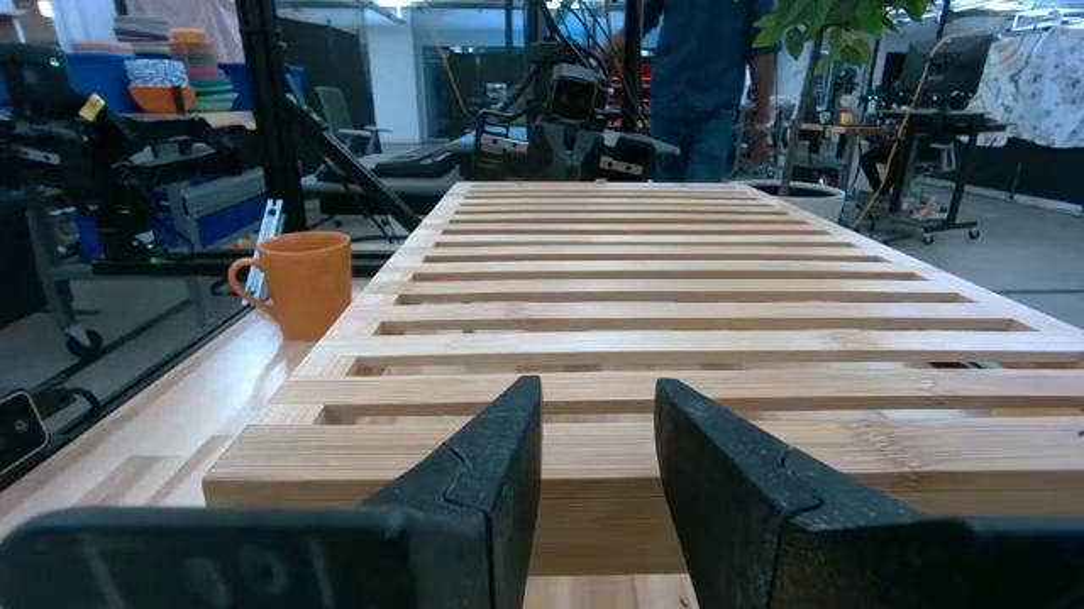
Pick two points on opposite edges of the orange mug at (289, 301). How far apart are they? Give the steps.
Real size ≈ 11.6 cm
Endpoints: (289, 234), (289, 339)
Apparent size = 339 - 234 = 105 px
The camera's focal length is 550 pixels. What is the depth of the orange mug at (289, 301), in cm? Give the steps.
Distance from the camera = focal length · real size / apparent size = 550 · 11.6 / 105 = 60.8 cm
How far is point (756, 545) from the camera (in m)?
0.072
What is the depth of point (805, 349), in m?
0.161
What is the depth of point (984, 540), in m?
0.039
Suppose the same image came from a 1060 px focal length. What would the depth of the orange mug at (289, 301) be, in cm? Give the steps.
Distance from the camera = focal length · real size / apparent size = 1060 · 11.6 / 105 = 117.1 cm
